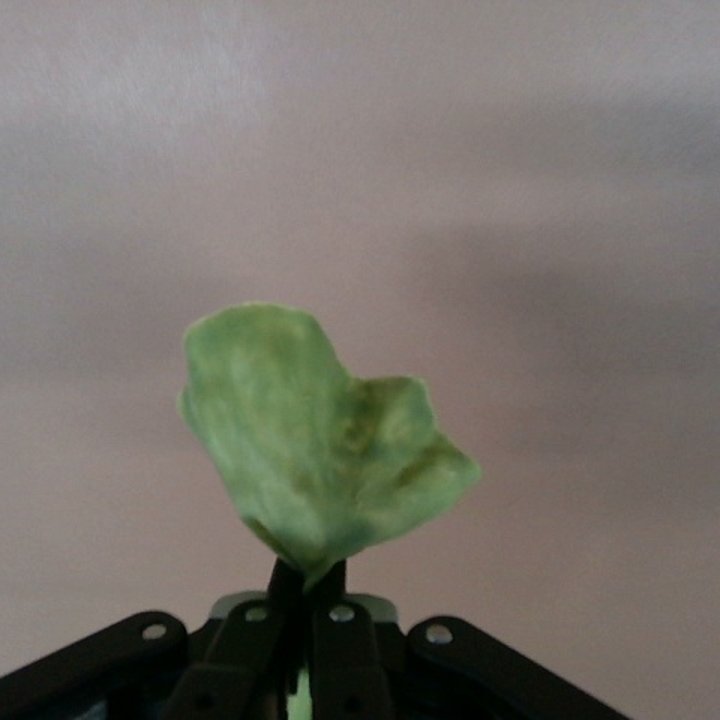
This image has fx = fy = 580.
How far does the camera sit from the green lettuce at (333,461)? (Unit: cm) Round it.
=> Roughly 14 cm from the viewpoint.
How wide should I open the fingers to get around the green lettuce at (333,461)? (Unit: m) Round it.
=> About 0.05 m across.
